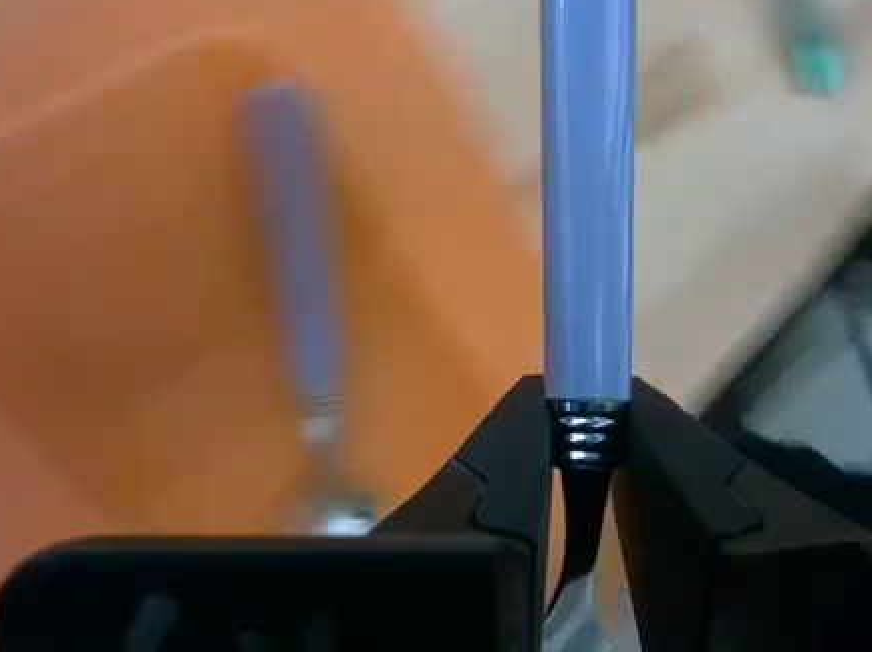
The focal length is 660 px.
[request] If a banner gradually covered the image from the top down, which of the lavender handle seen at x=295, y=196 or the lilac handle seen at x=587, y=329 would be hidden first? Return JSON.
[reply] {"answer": "the lavender handle"}
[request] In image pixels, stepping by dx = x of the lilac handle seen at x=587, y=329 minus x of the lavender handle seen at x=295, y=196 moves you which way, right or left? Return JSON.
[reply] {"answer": "right"}
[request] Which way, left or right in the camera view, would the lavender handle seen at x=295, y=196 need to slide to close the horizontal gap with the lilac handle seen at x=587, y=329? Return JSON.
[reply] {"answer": "right"}
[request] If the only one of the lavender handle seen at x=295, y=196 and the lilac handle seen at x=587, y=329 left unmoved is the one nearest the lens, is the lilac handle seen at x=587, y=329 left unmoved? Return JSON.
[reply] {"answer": "yes"}
